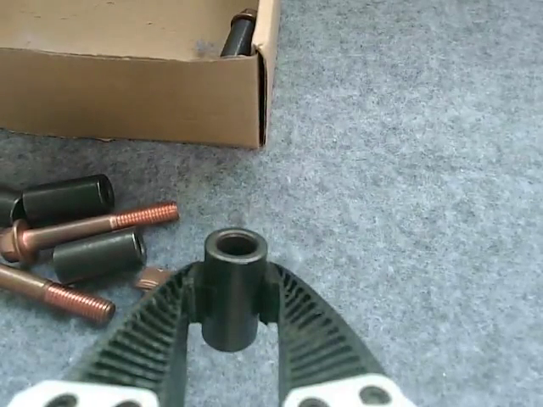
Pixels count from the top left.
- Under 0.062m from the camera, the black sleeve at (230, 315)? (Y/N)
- N
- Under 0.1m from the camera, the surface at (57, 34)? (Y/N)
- N
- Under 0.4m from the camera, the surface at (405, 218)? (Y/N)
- Y
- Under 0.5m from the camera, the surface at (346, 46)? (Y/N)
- Y
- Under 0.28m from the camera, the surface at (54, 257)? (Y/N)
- Y
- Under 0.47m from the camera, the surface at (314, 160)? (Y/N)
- Y
